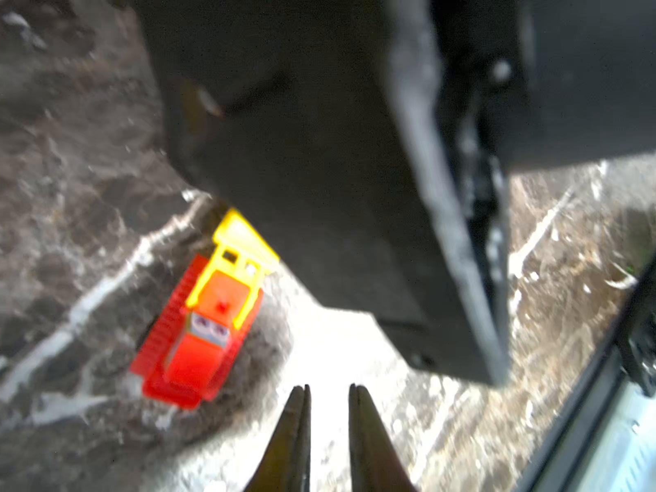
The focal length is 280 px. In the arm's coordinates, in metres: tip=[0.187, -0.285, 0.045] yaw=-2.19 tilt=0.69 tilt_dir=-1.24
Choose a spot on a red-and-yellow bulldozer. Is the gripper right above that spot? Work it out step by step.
Red-and-yellow bulldozer: pixel (203, 323)
Where the gripper would land: (297, 362)
Offset right in the image ≈ -0.040 m
Offset up in the image ≈ 0.025 m
Image right, in the arm's axes = (cos(yaw), sin(yaw)) = (cos(-2.19), sin(-2.19)) = (-0.580, -0.814)
Image up, in the arm's axes = (-sin(yaw), cos(yaw)) = (0.814, -0.580)
Move = offset right × image right + offset up × image up = -0.040 × (-0.580, -0.814) + 0.025 × (0.814, -0.580) = (0.044, 0.018) m
New position = tip + move = (0.187, -0.285) + (0.044, 0.018) = (0.231, -0.267) m
Length of the move = √(0.044² + 0.018²) = 0.048 m
Lined up (within 0.02 m)? 0.048 ≥ 0.02, so no
